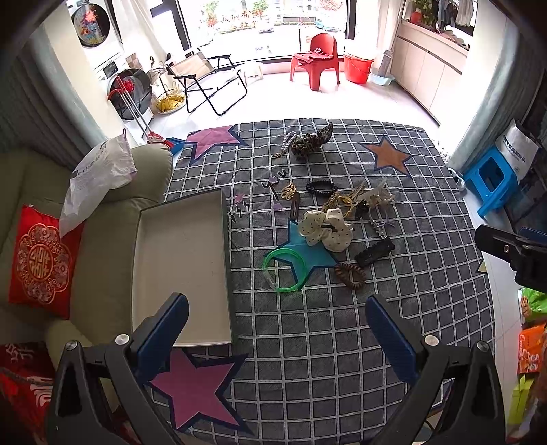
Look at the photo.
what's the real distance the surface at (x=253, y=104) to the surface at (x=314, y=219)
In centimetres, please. 166.8 centimetres
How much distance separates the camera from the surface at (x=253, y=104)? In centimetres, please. 158.0 centimetres
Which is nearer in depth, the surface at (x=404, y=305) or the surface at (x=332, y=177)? The surface at (x=404, y=305)
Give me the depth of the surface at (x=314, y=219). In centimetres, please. 34.7 centimetres
